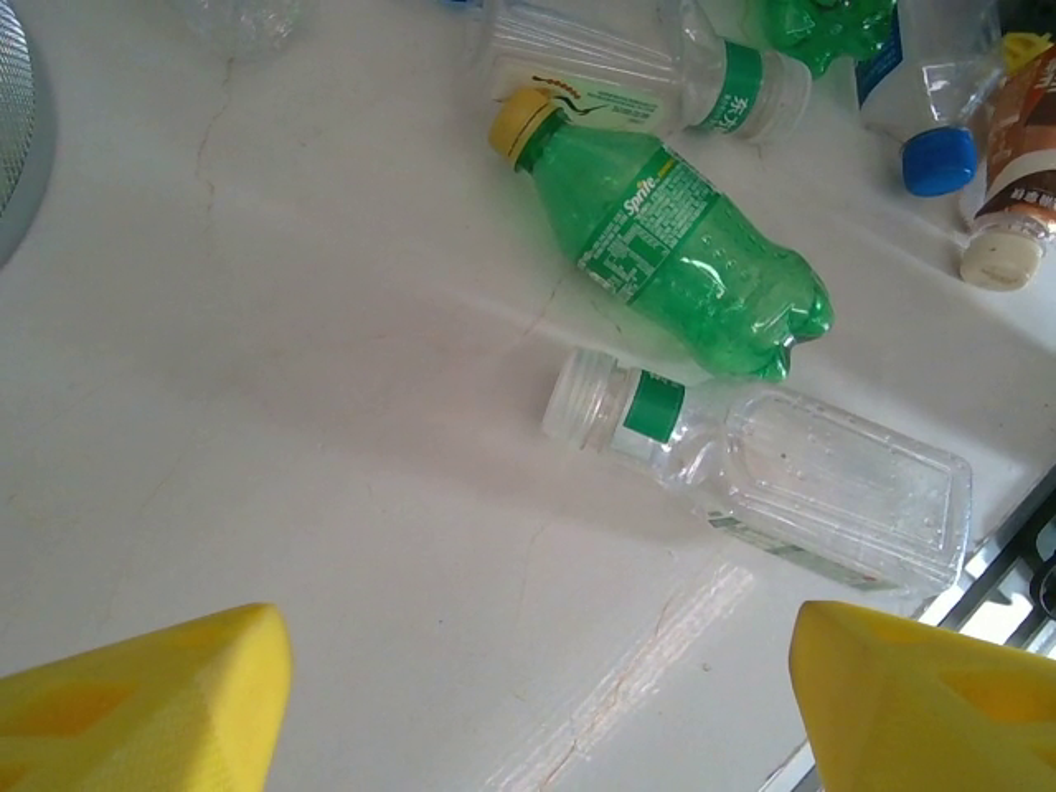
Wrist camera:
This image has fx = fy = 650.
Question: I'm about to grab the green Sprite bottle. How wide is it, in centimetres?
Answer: Approx. 5.8 centimeters.

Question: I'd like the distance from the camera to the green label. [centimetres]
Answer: Approx. 25.0 centimeters.

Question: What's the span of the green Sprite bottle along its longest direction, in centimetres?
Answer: Approx. 15.3 centimeters.

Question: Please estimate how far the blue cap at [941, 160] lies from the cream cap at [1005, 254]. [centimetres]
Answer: Approx. 6.3 centimeters.

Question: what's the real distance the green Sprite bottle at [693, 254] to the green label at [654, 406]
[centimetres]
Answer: Approx. 6.1 centimeters.

